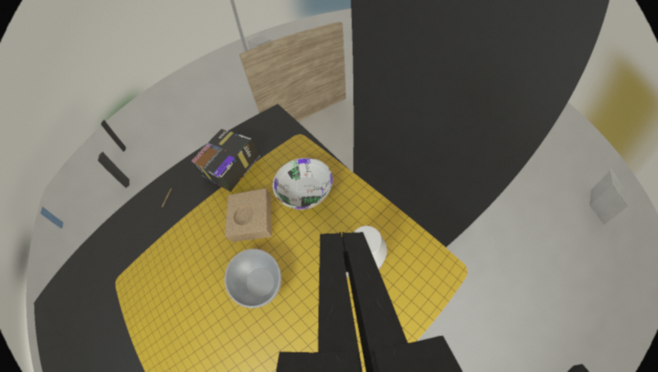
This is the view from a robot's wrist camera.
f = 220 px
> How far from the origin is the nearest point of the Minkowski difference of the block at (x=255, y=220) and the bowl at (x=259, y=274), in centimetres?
about 3.2 centimetres
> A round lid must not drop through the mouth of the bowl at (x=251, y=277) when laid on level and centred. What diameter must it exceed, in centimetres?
about 8.0 centimetres
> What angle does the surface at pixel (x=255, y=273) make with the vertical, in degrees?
about 88 degrees
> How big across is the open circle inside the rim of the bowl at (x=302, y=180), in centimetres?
about 9.4 centimetres
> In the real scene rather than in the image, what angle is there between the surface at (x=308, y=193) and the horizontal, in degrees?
about 0 degrees
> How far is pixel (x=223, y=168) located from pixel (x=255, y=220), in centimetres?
about 11.6 centimetres
